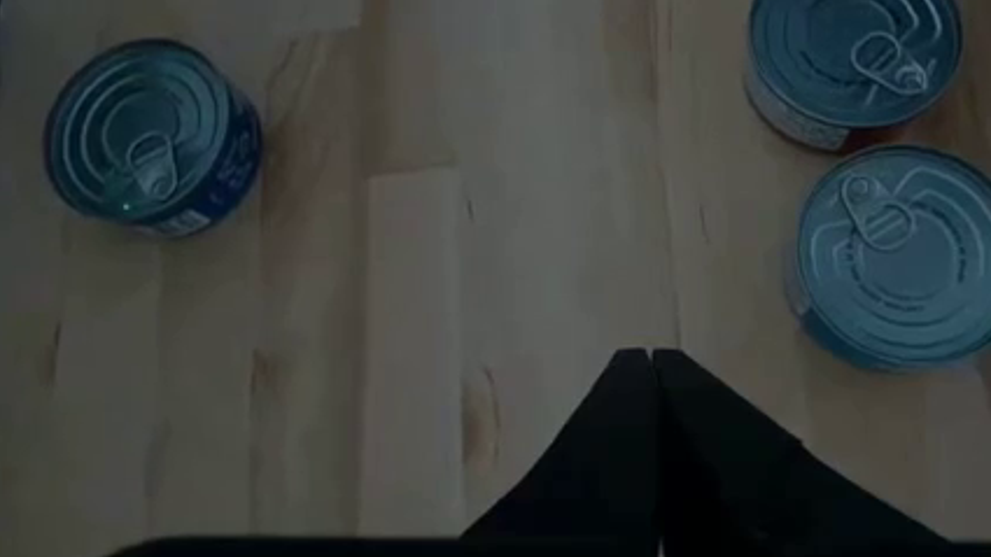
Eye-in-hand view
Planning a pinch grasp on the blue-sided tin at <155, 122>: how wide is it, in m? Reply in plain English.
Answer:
To fit around the blue-sided tin at <155, 122>, the fingers should spread 0.090m.
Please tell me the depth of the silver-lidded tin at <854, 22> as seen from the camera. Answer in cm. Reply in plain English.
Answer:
The silver-lidded tin at <854, 22> lies at roughly 30.9cm from the camera.
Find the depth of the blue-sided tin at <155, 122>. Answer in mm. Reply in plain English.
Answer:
In this image, the depth of the blue-sided tin at <155, 122> is roughly 328mm.
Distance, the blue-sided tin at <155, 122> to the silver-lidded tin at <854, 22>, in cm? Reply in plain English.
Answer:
The Euclidean distance from the blue-sided tin at <155, 122> to the silver-lidded tin at <854, 22> measures 30.0cm.
